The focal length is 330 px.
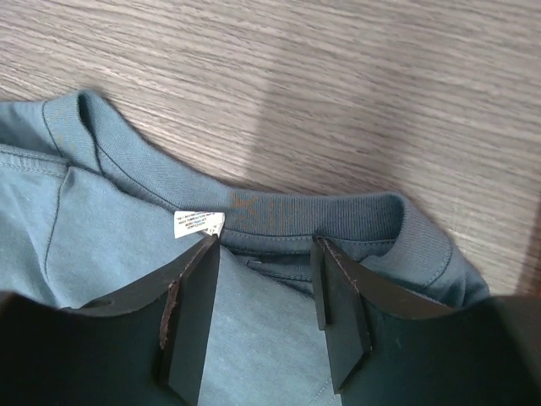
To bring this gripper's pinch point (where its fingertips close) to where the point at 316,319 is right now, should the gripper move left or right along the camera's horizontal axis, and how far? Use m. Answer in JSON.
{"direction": "right", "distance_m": 0.024}

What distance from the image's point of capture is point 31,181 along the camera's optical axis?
0.607 feet

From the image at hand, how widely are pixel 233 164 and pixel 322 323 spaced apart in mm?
80

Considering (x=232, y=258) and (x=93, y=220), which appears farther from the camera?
(x=93, y=220)

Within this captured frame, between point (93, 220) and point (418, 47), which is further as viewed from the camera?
point (93, 220)

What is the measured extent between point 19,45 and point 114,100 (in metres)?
0.06

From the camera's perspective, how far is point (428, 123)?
0.13 meters

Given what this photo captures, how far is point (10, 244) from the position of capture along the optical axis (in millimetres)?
202

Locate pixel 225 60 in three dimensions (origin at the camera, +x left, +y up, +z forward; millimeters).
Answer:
(20, 62, 144)

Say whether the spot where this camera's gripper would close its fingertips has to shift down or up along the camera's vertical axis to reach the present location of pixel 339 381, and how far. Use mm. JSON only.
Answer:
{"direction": "down", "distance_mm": 34}

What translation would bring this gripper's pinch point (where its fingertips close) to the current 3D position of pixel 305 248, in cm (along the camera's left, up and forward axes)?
(-1.8, -0.3, 0.1)

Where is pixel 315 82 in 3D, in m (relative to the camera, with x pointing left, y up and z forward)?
(-0.018, 0.049, 0.136)

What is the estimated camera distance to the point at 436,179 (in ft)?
0.43

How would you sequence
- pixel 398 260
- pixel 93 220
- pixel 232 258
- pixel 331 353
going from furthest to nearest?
pixel 93 220 → pixel 232 258 → pixel 398 260 → pixel 331 353

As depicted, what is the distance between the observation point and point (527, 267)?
5.13 inches

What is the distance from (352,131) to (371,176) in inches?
0.81

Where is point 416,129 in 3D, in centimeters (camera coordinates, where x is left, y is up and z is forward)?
(-5.7, 2.9, 12.9)

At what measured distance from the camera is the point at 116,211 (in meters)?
0.18

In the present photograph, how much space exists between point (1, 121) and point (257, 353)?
0.627ft

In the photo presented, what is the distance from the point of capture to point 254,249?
6.22 inches

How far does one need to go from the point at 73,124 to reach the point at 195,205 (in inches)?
3.05

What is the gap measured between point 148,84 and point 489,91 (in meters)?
0.14

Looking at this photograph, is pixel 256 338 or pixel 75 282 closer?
pixel 256 338

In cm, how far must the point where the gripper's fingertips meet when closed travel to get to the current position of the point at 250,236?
1.1

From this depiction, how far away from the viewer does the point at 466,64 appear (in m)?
0.12

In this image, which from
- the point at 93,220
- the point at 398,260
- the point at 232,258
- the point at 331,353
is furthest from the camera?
the point at 93,220

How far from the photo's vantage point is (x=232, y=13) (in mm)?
138
